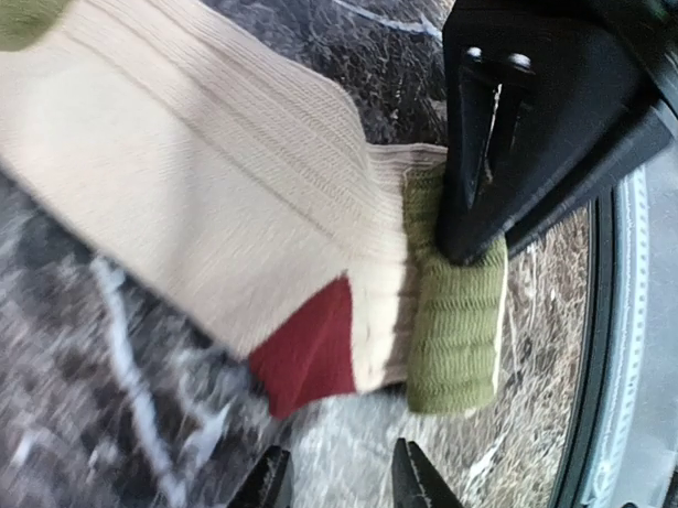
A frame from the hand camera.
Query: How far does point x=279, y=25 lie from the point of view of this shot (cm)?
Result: Around 11.0 centimetres
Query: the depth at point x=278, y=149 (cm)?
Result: Around 10.5 centimetres
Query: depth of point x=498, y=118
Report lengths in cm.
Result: Around 11.7 centimetres
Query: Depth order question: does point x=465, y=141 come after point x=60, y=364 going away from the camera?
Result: Yes
